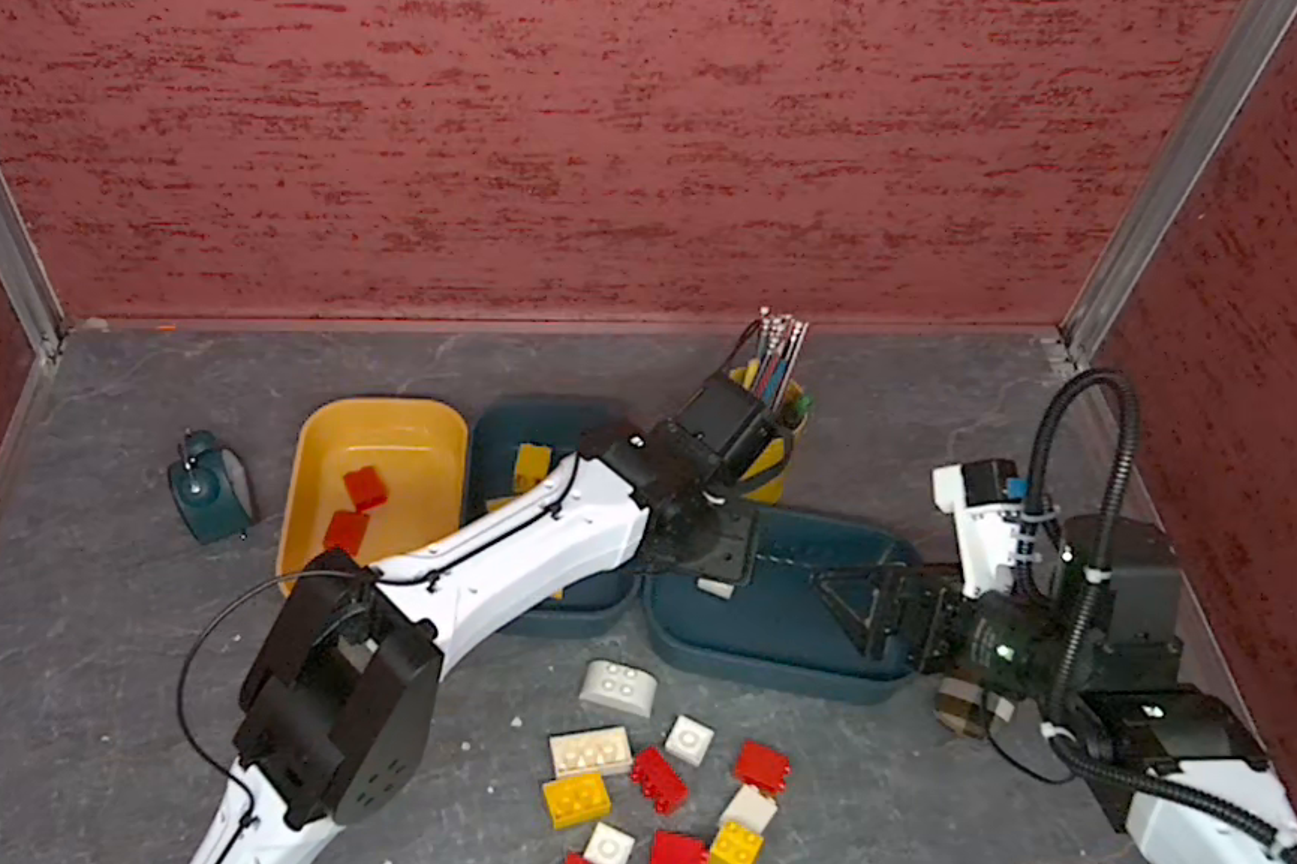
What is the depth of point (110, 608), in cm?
101.5
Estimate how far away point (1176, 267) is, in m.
1.129
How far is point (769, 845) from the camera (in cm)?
85.9
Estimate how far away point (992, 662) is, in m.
0.703
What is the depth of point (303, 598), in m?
0.581
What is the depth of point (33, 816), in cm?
87.7
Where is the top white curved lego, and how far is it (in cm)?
(607, 682), 94.4 cm
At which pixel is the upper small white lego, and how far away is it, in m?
(686, 737), 0.927 m
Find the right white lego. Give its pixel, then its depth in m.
(751, 806), 0.883 m
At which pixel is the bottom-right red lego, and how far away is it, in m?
(673, 860), 0.861 m
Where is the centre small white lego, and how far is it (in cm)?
(608, 846), 86.3 cm
